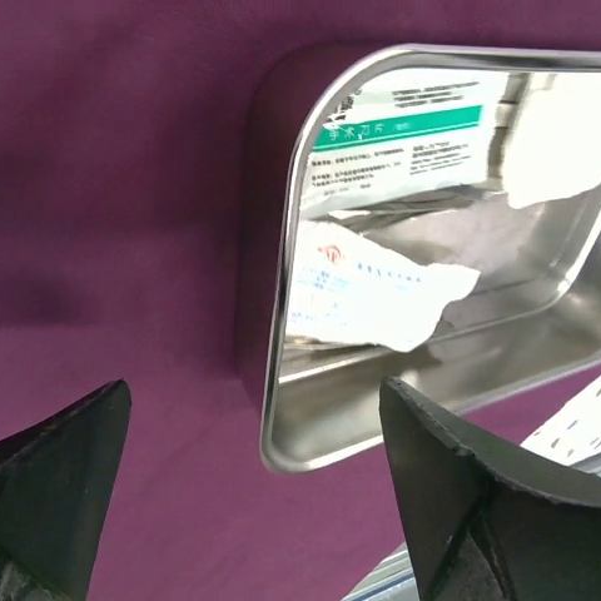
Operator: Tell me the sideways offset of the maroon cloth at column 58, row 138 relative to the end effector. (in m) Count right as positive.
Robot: -0.048
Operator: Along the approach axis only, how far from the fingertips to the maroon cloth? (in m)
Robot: 0.032
